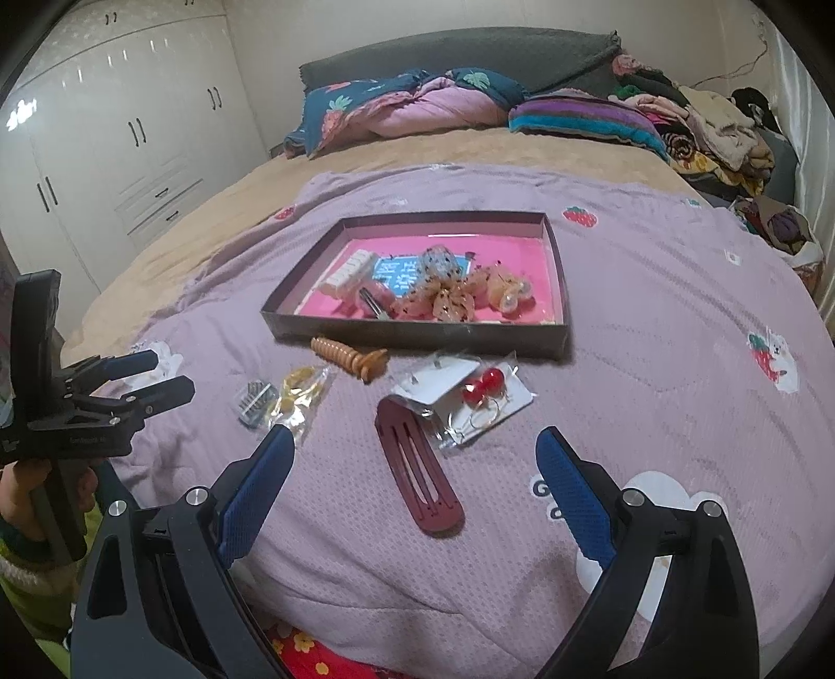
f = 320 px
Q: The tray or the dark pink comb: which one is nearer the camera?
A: The dark pink comb
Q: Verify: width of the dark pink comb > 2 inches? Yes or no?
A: No
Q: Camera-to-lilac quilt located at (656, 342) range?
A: About 9.6 inches
